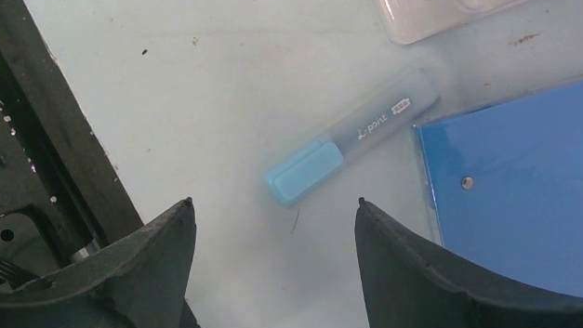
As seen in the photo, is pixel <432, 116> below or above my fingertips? Above.
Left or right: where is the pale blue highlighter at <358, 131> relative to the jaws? Right.
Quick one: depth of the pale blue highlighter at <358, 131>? 9.1 in.
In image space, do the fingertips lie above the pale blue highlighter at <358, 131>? No.
